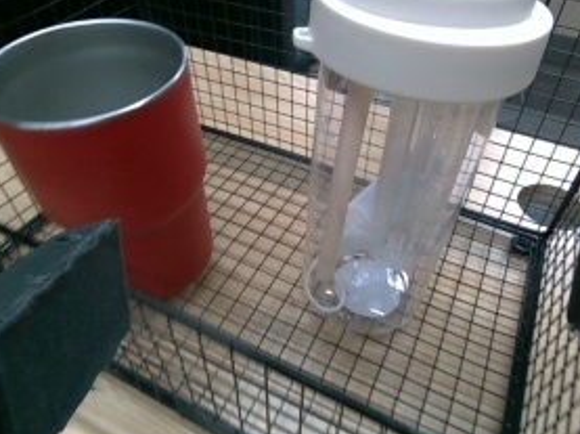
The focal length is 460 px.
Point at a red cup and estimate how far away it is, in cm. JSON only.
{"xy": [101, 152], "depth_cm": 16.9}
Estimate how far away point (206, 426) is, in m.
0.215
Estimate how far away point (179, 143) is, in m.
0.195
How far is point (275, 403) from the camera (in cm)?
22.6
